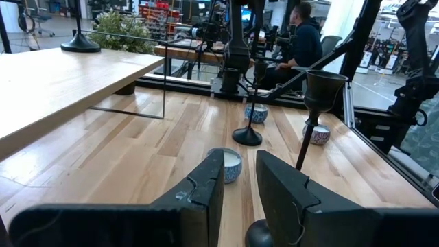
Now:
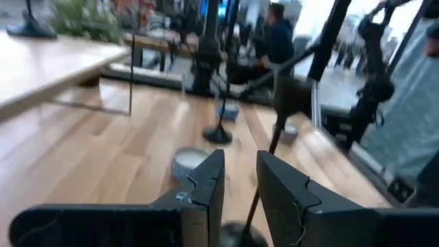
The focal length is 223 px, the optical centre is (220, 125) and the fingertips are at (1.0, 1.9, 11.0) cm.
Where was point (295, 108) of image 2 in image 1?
[329, 104]
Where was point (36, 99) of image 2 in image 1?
[81, 106]
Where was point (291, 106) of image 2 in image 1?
[325, 102]
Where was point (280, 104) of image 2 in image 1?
[312, 100]
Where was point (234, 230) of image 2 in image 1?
[266, 227]
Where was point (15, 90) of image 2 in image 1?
[65, 98]
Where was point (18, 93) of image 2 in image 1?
[67, 101]
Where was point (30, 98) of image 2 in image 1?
[77, 105]
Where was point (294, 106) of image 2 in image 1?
[327, 102]
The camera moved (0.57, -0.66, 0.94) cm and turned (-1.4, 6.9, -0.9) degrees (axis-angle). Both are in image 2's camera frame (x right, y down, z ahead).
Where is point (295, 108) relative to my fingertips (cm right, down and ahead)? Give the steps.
Match in image 1: (329, 104)
Lens distortion: small
Corrected for the turn = (329, 104) rotated by (1.4, -6.9, 0.9) degrees = (298, 101)
Shift in y = 101 − 108 = -7 px, too small to triangulate
Depth by eye ≈ 17.4 cm
Right of the camera = (x − centre x) × depth / focal length = (295 − 220) × 17.4 / 223 = 5.9 cm
Down from the camera = (y − centre y) × depth / focal length = (108 − 125) × 17.4 / 223 = -1.3 cm
From the fingertips = (right, down, depth) − fingertips = (5.9, -1.3, 17.4) − (1.0, 1.9, 11.0) = (4.9, -3.2, 6.4) cm
Between the fingers? no
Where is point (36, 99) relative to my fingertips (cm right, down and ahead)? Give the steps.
Match in image 1: (81, 106)
Lens distortion: small, but there's too little parallax to triangulate reliably
Depth by eye ≈ 20.5 cm
Right of the camera ≈ -17.2 cm
Down from the camera ≈ -2.5 cm
From the fingertips = (right, down, depth) − fingertips = (-17.2, -2.5, 20.5) − (1.0, 1.9, 11.0) = (-18.2, -4.4, 9.5) cm
Between the fingers? no
